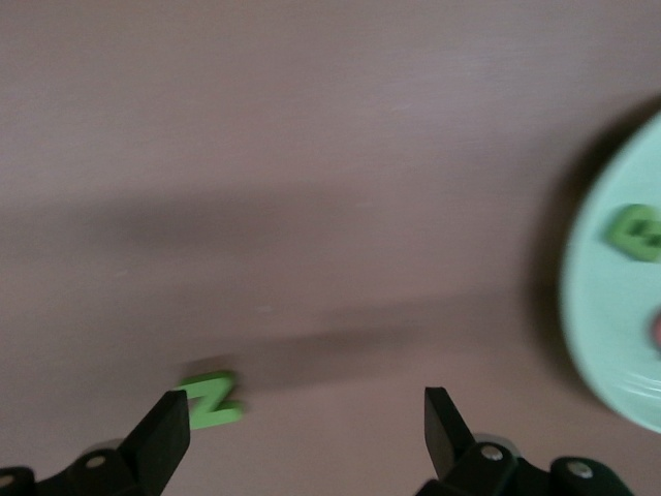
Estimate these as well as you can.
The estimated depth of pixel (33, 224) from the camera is 21 cm.
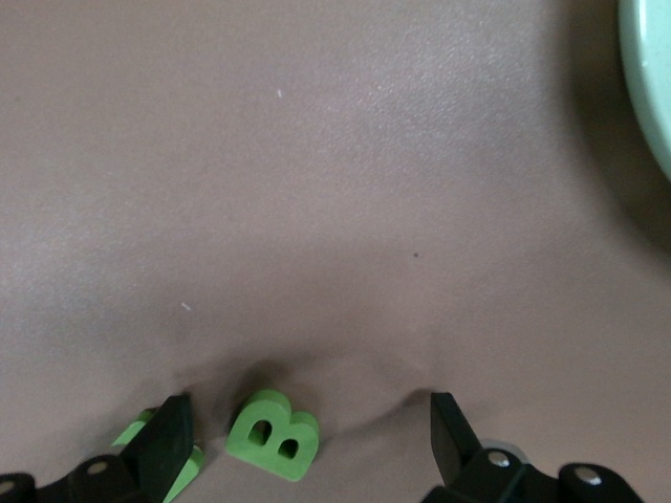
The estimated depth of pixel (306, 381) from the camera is 15 cm.
